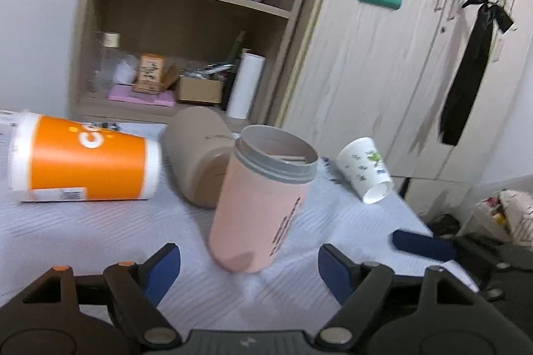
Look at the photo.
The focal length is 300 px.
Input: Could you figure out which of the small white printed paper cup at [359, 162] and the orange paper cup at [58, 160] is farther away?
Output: The small white printed paper cup.
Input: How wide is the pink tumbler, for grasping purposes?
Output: Roughly 5.7 centimeters.
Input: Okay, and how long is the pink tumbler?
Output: Roughly 12.0 centimeters.
